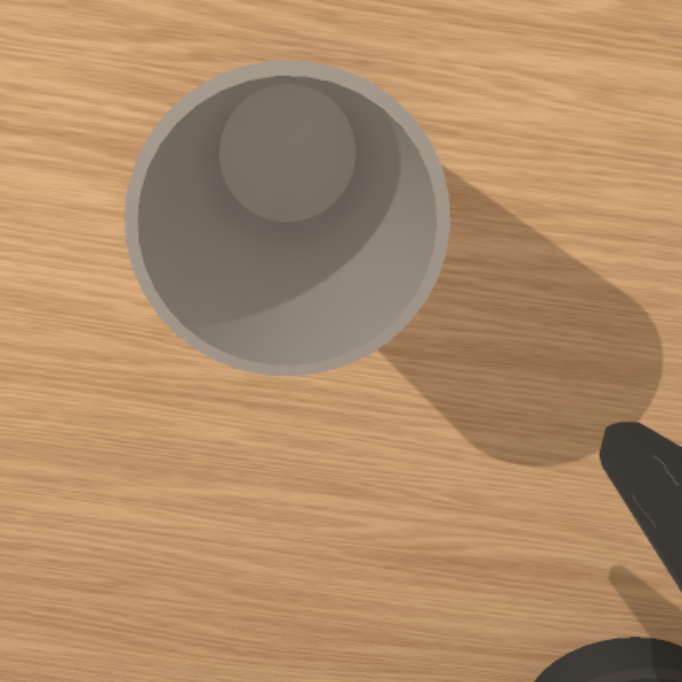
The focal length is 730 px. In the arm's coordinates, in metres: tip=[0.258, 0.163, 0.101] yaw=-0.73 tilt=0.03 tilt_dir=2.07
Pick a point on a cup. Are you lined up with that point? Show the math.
Cup: pixel (287, 218)
Where the gripper would land: (281, 177)
Error right in the image ≈ 0.002 m
Error up in the image ≈ -0.014 m
Image right, in the arm's axes = (cos(yaw), sin(yaw)) = (cos(-0.73), sin(-0.73)) = (0.745, -0.667)
Image up, in the arm's axes = (-sin(yaw), cos(yaw)) = (0.667, 0.745)
Move = error right * image right + error up * image up = 0.002 * (0.745, -0.667) + (-0.014) * (0.667, 0.745) = (-0.008, -0.012) m
Target = tip + move = (0.258, 0.163) + (-0.008, -0.012) = (0.250, 0.151) m
Distance to move = sqrt((-0.008)^2 + (-0.012)^2) = 0.014 m
Lined up (within 0.02 m)? 0.014 < 0.02, so yes
